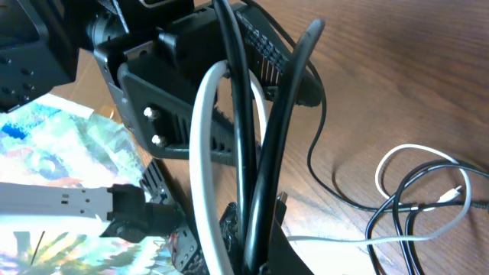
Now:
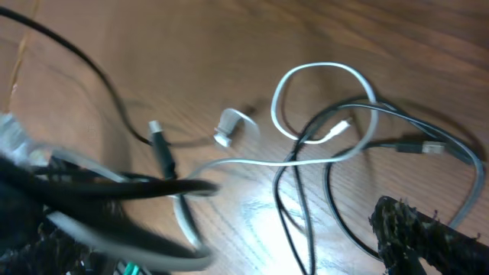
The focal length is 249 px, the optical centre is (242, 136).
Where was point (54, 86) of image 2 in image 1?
hidden
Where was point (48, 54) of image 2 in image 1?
hidden
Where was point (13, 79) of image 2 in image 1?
hidden
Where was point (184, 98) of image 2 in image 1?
hidden
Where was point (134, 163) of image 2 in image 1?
[220, 180]
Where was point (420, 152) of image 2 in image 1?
out of view
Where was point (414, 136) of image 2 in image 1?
out of view
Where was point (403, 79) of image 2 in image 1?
out of view
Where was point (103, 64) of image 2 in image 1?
hidden
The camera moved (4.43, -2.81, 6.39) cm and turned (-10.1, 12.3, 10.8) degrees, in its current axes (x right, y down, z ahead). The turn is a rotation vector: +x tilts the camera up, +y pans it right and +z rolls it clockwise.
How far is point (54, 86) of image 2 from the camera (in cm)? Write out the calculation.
Match in image 1: hidden, so can't triangulate
Depth ≈ 58.8 cm
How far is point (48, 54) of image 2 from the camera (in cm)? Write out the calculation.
Match in image 1: hidden, so can't triangulate
Depth ≈ 61.4 cm
